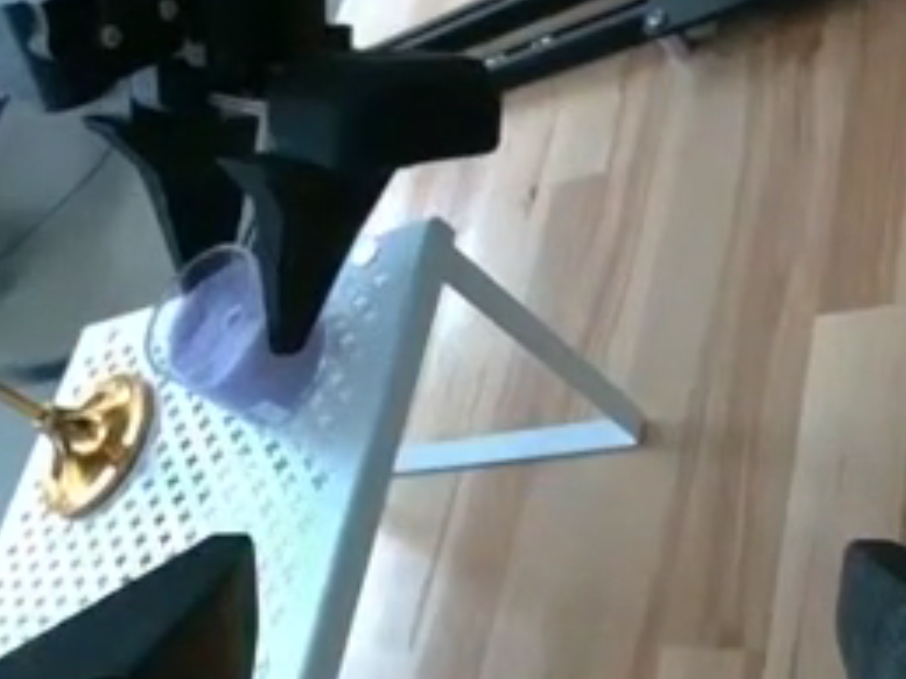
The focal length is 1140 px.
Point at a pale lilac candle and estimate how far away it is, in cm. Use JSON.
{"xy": [208, 330], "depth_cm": 40.0}
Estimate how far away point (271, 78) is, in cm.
31.8
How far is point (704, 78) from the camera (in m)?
0.592
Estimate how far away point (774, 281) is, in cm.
49.7
